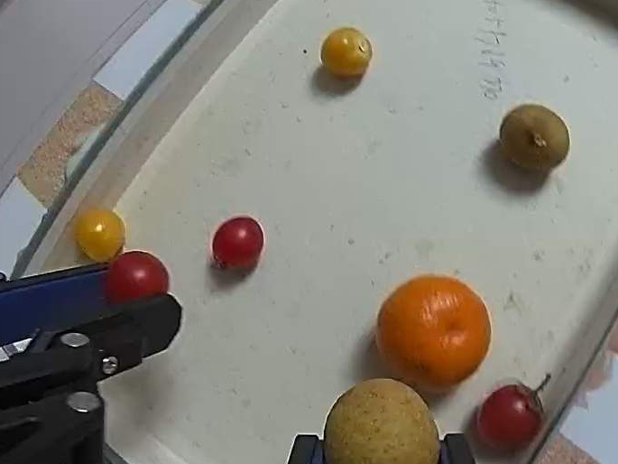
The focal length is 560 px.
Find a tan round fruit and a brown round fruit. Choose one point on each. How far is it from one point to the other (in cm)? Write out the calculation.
Tan round fruit: at (383, 445), depth ~ 11.0 cm
Brown round fruit: at (534, 139), depth ~ 19.7 cm
Gap across the image ~ 10.9 cm
Depth gap = 19.7 - 11.0 = 8.7 cm
Straight-line distance = sqrt(gap across the image**2 + depth gap**2) = sqrt(10.9**2 + 8.7**2) = 13.9 cm
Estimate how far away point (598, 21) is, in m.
0.230
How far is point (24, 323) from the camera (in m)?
0.146
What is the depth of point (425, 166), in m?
0.224
